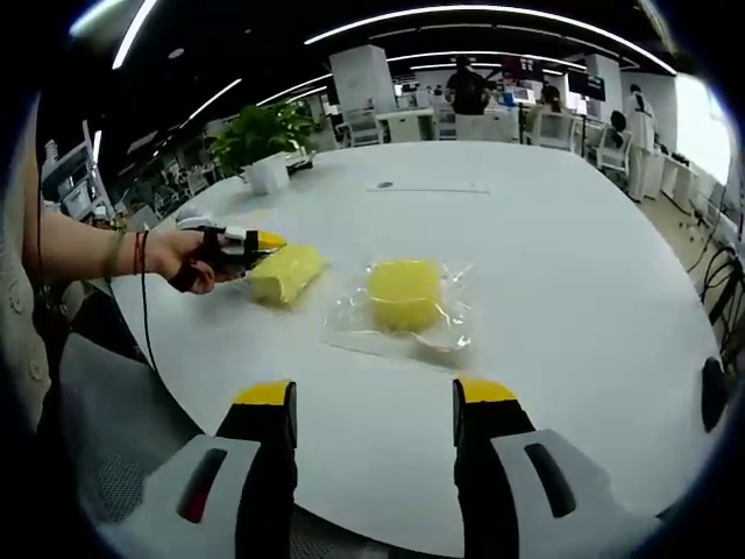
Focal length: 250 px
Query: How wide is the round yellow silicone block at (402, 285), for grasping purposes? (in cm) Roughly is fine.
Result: 7 centimetres
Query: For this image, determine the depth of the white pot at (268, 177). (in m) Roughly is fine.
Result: 0.73 metres
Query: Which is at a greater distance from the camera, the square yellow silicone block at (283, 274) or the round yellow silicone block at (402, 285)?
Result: the square yellow silicone block
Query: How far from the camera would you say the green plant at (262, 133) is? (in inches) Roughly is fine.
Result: 25 inches
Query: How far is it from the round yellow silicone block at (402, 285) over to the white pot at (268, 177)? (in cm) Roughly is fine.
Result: 71 centimetres
